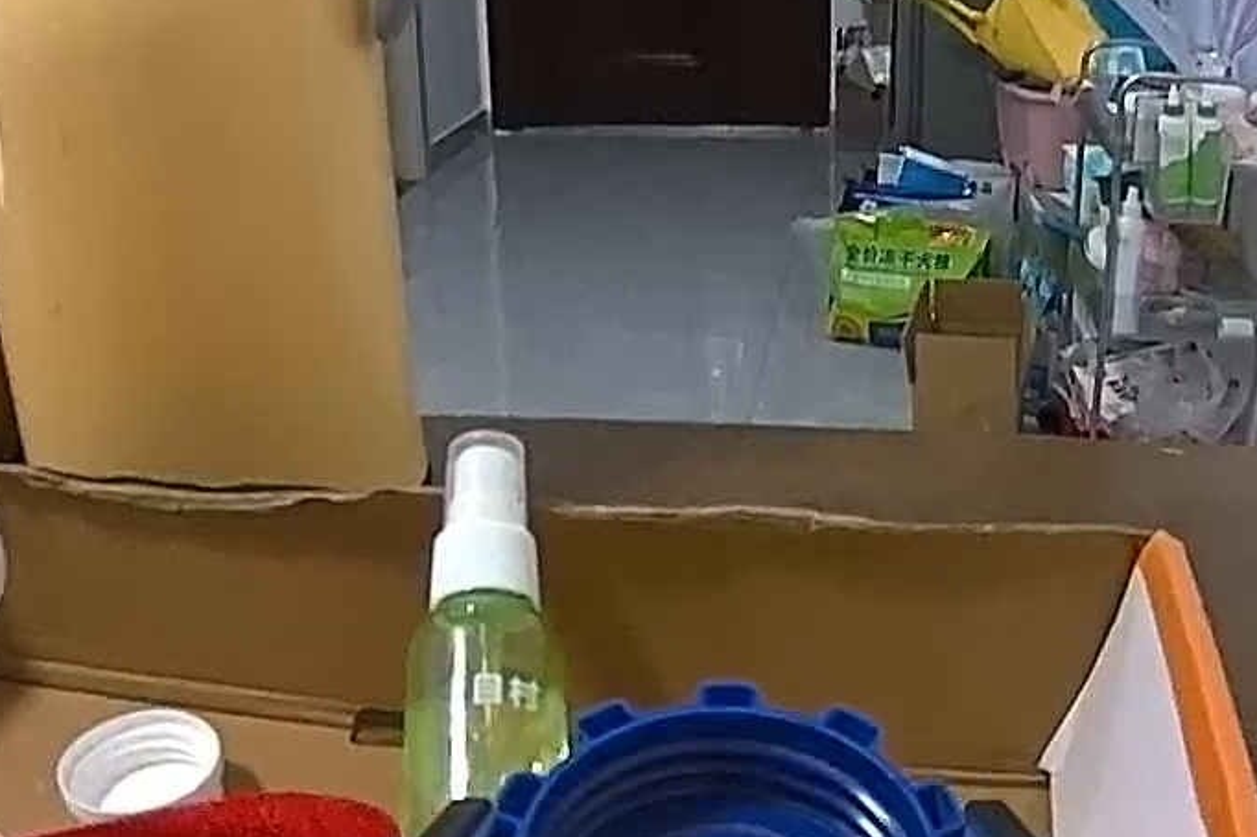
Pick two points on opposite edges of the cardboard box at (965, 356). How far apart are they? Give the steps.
True span ≈ 18.0 cm
Opposite edges: (905, 356), (1025, 356)
Span in the image = 1025 − 905 = 120 px
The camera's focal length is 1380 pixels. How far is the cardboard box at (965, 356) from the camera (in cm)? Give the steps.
Distance from the camera = focal length × true span / span in the image = 1380 × 18.0 / 120 = 207.0 cm
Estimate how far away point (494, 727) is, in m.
0.250
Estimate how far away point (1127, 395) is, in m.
1.986
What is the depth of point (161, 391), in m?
0.390
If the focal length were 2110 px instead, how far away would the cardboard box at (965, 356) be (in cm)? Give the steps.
Distance from the camera = focal length × true span / span in the image = 2110 × 18.0 / 120 = 316.5 cm
